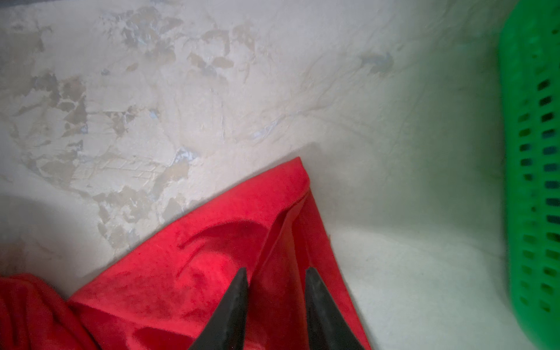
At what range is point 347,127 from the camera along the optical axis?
0.465 ft

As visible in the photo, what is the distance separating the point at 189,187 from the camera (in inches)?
6.39

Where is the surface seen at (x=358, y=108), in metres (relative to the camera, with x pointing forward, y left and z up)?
(0.141, -0.059, 0.043)

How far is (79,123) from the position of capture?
18.9 centimetres

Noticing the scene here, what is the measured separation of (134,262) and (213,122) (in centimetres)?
12.2

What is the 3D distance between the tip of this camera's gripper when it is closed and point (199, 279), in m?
0.073

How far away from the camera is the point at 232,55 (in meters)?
0.163

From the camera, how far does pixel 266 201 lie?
13.4cm

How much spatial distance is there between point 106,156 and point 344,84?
0.214 meters

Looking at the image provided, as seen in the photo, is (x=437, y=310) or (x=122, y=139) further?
(x=122, y=139)

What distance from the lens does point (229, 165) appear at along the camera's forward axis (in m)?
0.157

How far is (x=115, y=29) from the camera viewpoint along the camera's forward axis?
0.189 m

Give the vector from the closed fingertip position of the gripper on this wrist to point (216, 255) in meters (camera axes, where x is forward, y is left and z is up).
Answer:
(0.042, 0.041, -0.003)

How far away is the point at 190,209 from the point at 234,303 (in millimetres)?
106

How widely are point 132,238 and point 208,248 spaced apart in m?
0.081

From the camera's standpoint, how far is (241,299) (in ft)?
0.250

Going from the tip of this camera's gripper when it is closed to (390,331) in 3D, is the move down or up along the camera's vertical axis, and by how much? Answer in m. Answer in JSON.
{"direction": "down", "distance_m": 0.046}

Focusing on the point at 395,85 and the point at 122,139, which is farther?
the point at 122,139

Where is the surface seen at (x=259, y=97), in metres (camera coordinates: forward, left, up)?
(0.156, 0.014, 0.056)

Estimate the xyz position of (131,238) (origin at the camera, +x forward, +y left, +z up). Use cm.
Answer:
(17.0, 12.6, -5.3)

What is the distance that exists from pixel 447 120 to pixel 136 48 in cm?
26.1

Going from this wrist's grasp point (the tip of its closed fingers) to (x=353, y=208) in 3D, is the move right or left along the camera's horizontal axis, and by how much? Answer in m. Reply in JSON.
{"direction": "right", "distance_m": 0.055}

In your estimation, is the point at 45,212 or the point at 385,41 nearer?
the point at 385,41

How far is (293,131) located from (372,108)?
57 millimetres

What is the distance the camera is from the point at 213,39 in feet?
0.550
